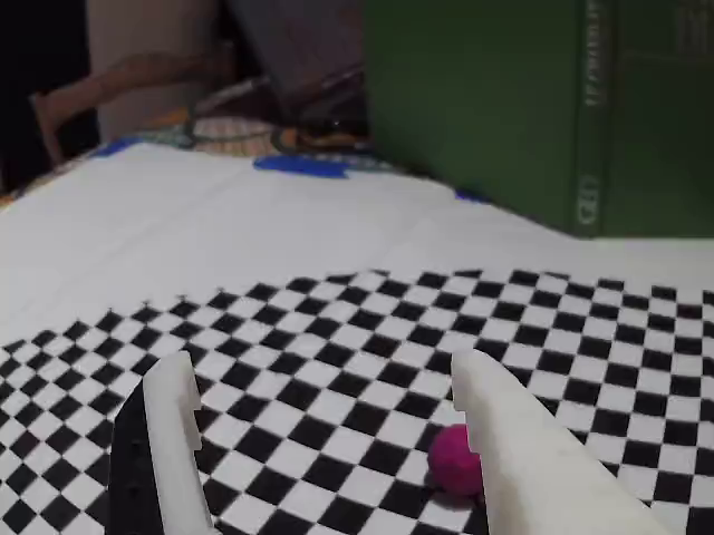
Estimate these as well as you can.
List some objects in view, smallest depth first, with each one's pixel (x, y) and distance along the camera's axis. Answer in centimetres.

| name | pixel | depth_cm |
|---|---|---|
| magenta ball | [452, 465] | 24.3 |
| green book | [578, 117] | 41.9 |
| wooden chair | [52, 109] | 81.1 |

